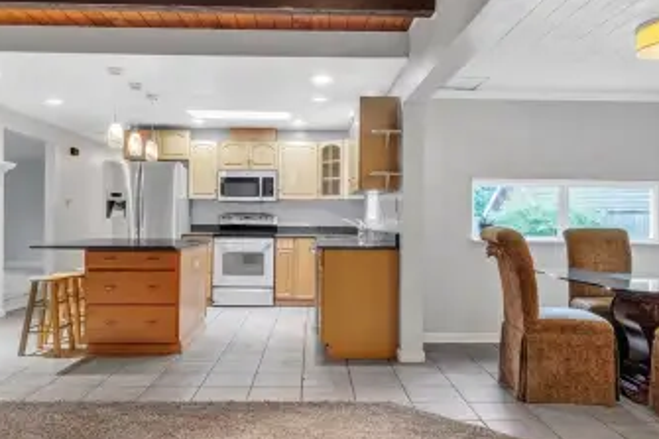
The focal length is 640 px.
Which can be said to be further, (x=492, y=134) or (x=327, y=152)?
(x=327, y=152)

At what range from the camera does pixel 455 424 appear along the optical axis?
321 centimetres

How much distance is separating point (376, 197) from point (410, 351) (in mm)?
2347

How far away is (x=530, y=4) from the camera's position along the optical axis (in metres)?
2.68

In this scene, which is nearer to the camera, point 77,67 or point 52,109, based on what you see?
point 77,67

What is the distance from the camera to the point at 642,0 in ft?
10.4

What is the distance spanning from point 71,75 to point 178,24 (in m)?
1.17

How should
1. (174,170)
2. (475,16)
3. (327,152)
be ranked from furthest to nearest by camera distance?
(327,152)
(174,170)
(475,16)

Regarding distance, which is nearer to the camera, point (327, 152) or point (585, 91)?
point (585, 91)

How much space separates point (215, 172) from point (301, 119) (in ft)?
5.09

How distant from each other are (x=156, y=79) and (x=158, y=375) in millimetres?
2308

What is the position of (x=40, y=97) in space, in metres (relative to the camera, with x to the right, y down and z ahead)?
(-2.63, -1.11, 5.77)

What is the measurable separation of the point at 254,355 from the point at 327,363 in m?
0.61

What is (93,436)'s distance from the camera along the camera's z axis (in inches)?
117

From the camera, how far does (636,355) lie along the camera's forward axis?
3914 mm

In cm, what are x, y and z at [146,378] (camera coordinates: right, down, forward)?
(-118, 103, 411)

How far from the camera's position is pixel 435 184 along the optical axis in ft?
18.4

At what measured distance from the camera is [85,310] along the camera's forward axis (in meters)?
4.78

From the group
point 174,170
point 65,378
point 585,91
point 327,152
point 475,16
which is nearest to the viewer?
point 475,16

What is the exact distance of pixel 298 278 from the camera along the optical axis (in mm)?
7612

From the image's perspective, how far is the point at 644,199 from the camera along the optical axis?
5.82 m

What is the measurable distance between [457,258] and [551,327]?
2.03 m

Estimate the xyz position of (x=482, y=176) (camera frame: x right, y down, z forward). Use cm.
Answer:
(136, -38, 565)
